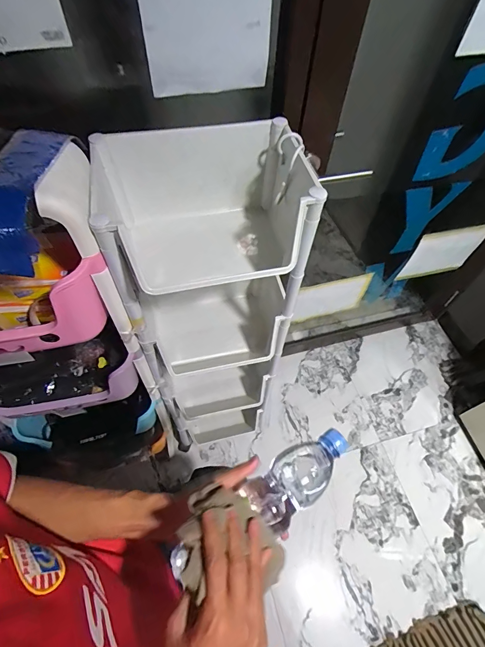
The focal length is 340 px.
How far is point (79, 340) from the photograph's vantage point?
1.965 ft

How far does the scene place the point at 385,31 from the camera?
1.54 metres

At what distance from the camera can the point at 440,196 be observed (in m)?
1.01

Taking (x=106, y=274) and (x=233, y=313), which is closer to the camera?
(x=106, y=274)

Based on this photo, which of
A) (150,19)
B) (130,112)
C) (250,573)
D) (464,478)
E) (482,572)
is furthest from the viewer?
(464,478)

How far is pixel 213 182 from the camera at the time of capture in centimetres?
68.9

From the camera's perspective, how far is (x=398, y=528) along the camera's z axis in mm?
1259

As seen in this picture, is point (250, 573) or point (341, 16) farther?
point (341, 16)

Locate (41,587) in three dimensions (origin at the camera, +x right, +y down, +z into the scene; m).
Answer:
(-0.153, 0.200, 0.262)

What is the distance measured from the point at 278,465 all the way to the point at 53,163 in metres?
0.47

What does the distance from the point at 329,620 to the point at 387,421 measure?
73.3 cm

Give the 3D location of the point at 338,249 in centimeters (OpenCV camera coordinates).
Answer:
(59.5, -45.8, 213.3)

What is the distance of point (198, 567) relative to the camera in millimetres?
308

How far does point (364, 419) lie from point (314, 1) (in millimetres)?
1369

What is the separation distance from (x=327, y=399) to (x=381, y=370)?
1.002ft

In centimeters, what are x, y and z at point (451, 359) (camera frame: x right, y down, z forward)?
(98.1, 16.8, 161.5)

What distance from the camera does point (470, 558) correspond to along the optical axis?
1208 millimetres

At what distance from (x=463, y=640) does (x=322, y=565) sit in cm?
46.1

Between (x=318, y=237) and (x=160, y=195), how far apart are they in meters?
1.64

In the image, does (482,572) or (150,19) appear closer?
(150,19)

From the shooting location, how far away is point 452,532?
1.25 meters

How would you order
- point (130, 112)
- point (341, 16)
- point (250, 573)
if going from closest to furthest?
point (250, 573) < point (341, 16) < point (130, 112)

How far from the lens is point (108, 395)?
777 millimetres
